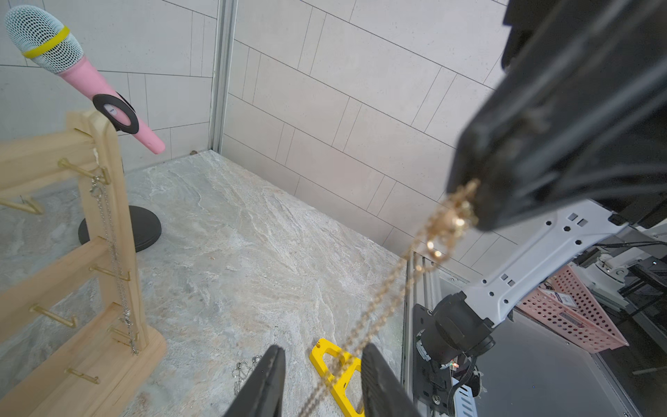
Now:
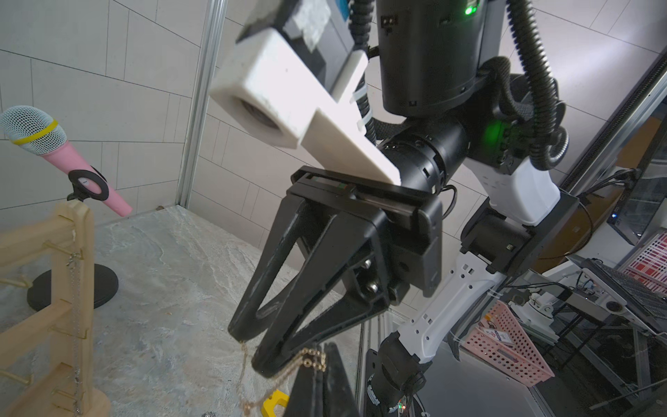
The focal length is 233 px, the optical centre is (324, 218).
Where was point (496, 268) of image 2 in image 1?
[626, 217]
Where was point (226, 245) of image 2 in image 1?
[263, 192]
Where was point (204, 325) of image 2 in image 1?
[247, 271]
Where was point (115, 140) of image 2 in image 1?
[141, 72]
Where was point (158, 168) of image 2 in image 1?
[188, 107]
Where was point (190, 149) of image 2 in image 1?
[219, 85]
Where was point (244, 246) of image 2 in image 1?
[280, 193]
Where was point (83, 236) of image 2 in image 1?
[106, 157]
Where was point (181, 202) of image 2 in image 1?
[214, 147]
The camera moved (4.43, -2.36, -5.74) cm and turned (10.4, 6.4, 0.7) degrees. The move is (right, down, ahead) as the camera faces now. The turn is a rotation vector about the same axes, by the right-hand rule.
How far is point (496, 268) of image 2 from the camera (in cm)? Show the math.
In image 1: (626, 217)
Lens distortion: small
Without the rotation = (626, 217) rotated by (-10.4, -6.4, -0.7) degrees = (568, 254)
Parallax in x = 568 - 496 = 72 px
Pixels from centre = 568 - 324 = 244 px
Depth = (focal length × move right - pixels from centre × move ahead) / parallax = (233 × 4.43 - 244 × (-5.74)) / 72 = (1032.19 - (-1400.56)) / 72 = 2432.75 / 72 = 33.8 cm
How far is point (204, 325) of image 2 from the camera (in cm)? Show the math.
In image 1: (247, 271)
Lens distortion: small, but non-square pixels can throw off triangulation
Depth by eye ≈ 46.6 cm
